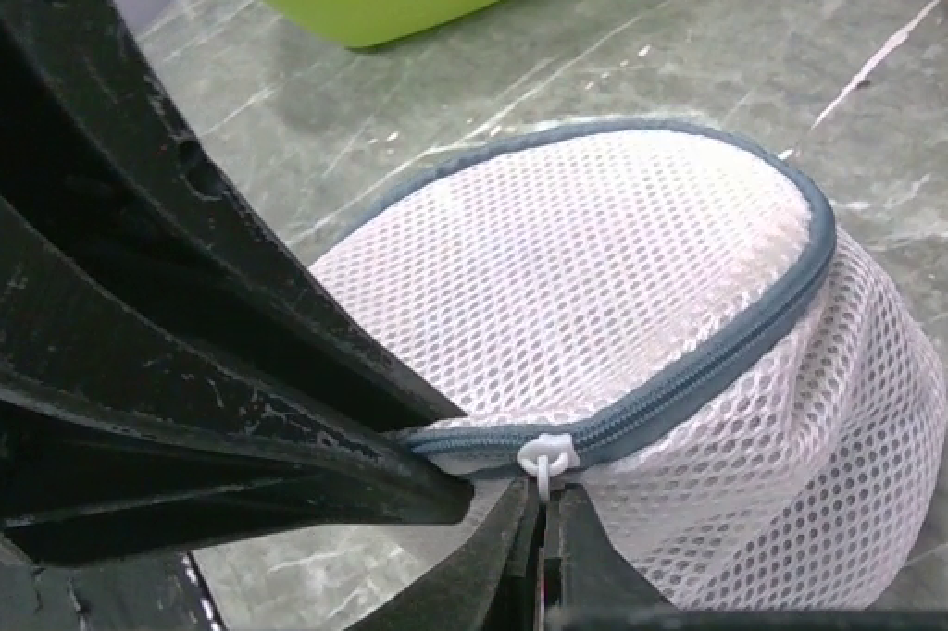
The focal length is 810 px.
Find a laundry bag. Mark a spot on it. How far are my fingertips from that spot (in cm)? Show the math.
Where the fingertips would meet: at (550, 500), depth ≈ 14.9 cm
Laundry bag: at (613, 278), depth ≈ 17.3 cm
Forward = object depth - fingertip depth = 17.3 - 14.9 = 2.4 cm
Right of the fingertips ≈ 1.3 cm
Down from the fingertips ≈ -4.5 cm
Straight-line distance = sqrt(forward^2 + right^2 + down^2) = sqrt(2.4^2 + 1.3^2 + (-4.5)^2) = 5.3 cm
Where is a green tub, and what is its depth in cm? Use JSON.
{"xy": [361, 0], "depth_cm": 42.0}
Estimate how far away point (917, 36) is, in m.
0.33
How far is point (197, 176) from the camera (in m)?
0.12
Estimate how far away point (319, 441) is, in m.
0.13
